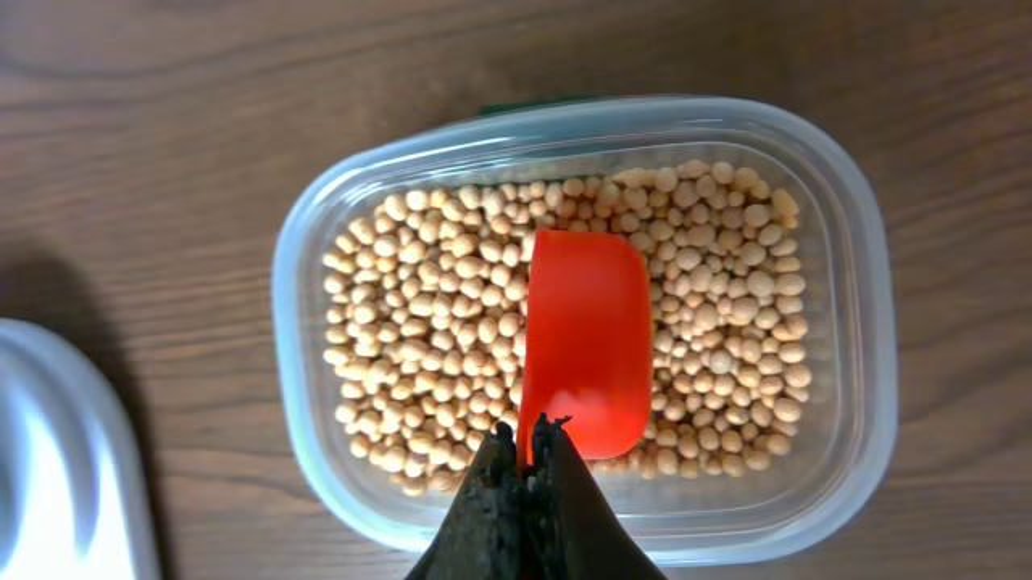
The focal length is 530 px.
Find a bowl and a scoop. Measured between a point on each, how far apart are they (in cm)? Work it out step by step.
Bowl: at (711, 521), depth ≈ 14.1 cm
Scoop: at (589, 308), depth ≈ 12.6 cm
Gap across the image ≈ 6.8 cm
Depth gap = 14.1 − 12.6 = 1.5 cm
Total distance = √(gap across the image² + depth gap²) = √(6.8² + 1.5²) = 7.0 cm
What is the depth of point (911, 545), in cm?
18.6
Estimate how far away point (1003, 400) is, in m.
0.18
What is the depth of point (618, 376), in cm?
12.3
